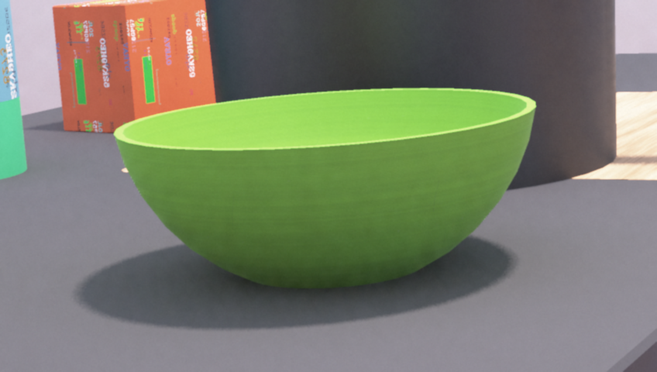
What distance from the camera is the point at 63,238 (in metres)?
0.665

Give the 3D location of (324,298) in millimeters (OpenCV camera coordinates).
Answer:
(-1, 37, 530)

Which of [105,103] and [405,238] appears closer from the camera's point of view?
[405,238]

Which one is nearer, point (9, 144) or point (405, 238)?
point (405, 238)

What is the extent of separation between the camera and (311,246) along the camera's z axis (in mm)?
517

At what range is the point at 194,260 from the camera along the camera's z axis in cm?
60.4

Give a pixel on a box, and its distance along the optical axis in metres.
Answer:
(131, 60), 0.968 metres

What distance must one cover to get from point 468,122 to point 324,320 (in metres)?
0.139

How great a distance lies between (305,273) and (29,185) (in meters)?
0.314

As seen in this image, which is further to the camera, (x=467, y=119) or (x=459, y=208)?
(x=467, y=119)

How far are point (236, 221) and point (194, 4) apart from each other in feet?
1.679

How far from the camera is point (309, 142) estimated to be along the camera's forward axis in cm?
63.5

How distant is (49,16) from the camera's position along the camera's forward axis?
3.546m

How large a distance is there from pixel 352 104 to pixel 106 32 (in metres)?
0.374

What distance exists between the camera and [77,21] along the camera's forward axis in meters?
0.991

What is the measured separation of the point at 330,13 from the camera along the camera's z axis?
0.689m

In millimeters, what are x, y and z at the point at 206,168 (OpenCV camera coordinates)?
(-39, -6, 508)

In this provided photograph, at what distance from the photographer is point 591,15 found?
72.2cm
